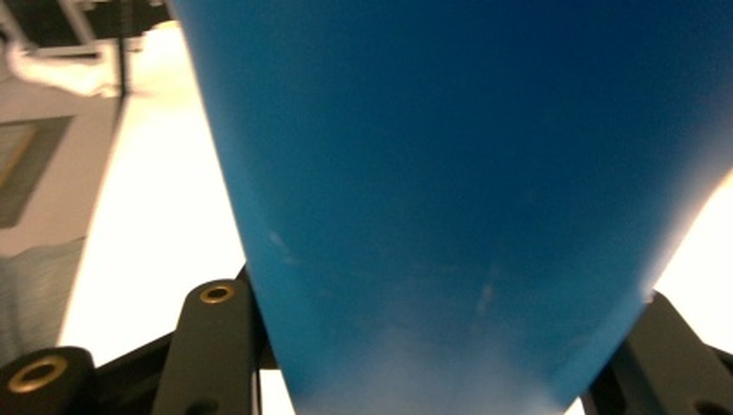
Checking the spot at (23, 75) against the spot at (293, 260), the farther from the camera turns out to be the spot at (23, 75).
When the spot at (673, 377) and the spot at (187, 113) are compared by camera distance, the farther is the spot at (187, 113).
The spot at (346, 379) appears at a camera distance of 2.8 inches.
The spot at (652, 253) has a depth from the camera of 2.0 inches.
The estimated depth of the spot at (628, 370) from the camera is 2.5 inches.
